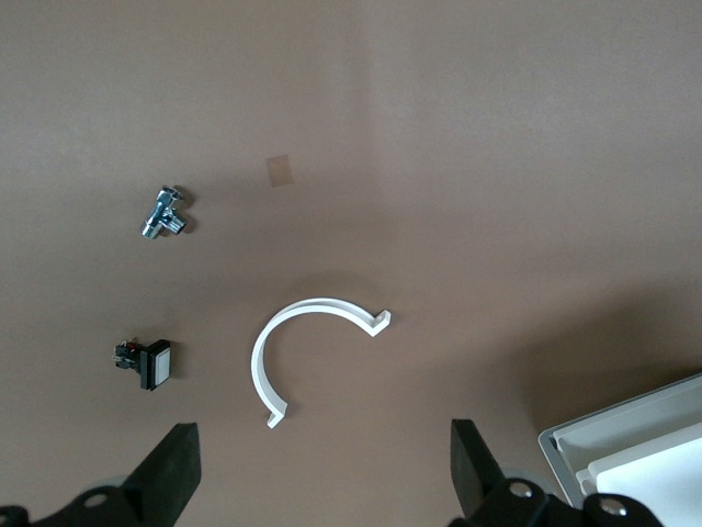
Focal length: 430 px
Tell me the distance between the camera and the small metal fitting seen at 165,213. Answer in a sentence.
The range from the camera to the small metal fitting seen at 165,213 is 44.4 cm.
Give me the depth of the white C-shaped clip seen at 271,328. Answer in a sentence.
The camera is separated from the white C-shaped clip seen at 271,328 by 47.3 cm.
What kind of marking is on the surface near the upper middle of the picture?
a small tan square
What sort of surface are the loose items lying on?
a plain, smooth beige-brown surface
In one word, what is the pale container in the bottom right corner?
tray
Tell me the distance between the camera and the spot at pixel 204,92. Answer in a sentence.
The camera sees the spot at pixel 204,92 at a depth of 42.1 cm.
